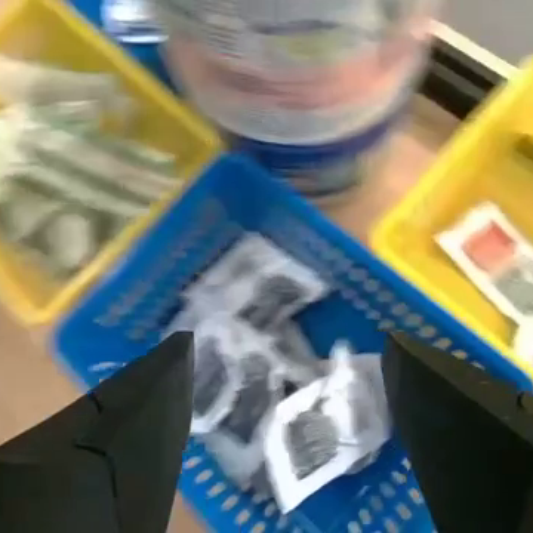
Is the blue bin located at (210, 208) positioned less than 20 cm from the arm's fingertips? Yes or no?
Yes.
